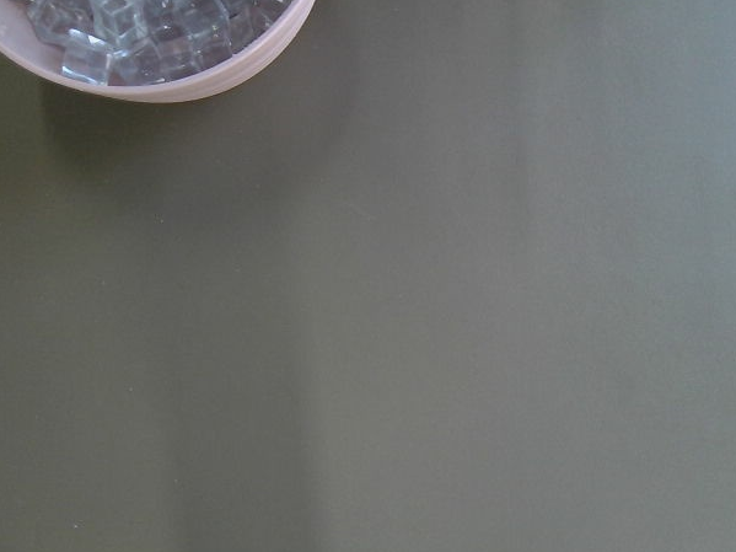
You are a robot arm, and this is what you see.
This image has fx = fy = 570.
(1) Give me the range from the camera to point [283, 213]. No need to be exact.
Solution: Point [283, 213] sits about 36 centimetres away.
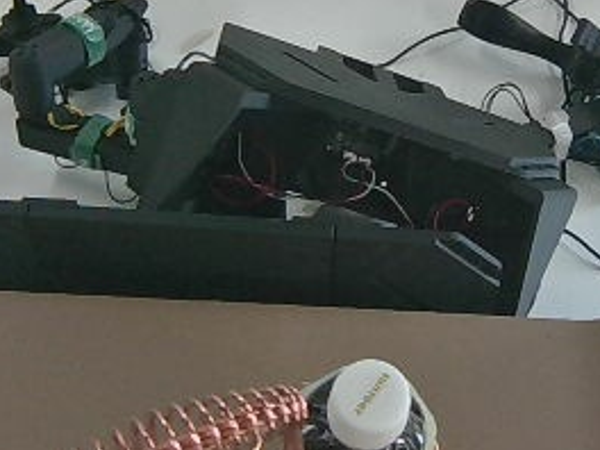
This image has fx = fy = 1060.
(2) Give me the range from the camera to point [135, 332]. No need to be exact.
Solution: Point [135, 332] sits about 66 centimetres away.
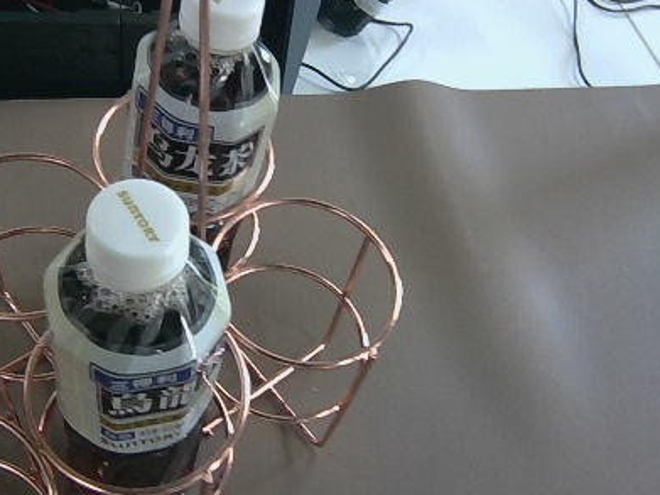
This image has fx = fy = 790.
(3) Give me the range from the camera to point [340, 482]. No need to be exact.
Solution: Point [340, 482] sits about 41 centimetres away.
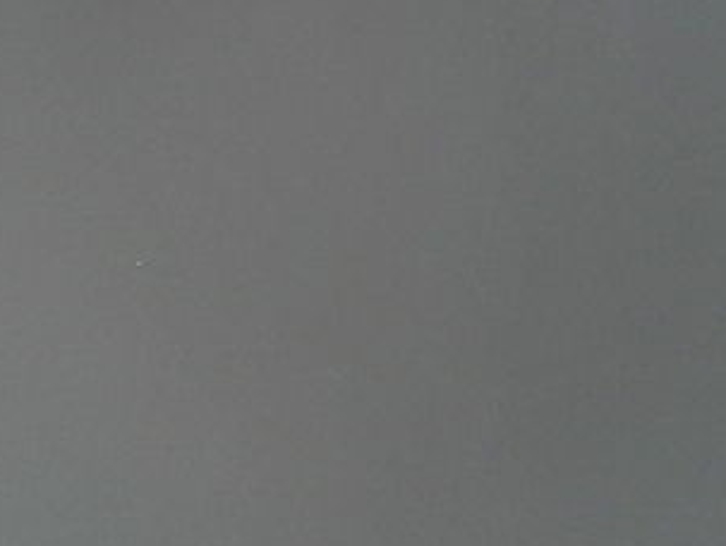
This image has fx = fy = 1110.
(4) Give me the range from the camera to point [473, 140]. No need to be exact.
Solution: Point [473, 140] sits about 36 centimetres away.
